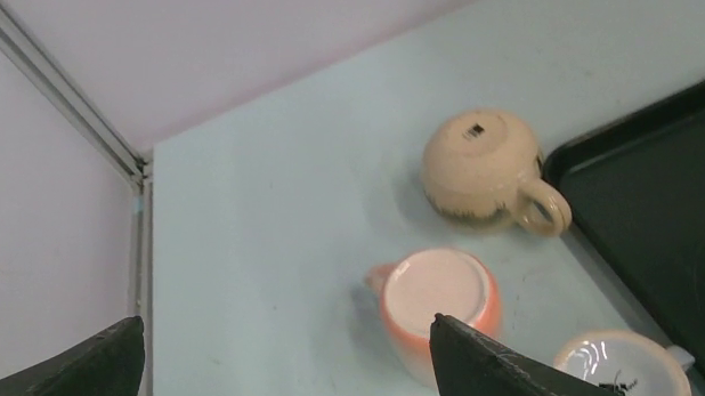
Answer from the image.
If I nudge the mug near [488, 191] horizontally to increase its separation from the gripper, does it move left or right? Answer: Right
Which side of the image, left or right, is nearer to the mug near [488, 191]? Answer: Right
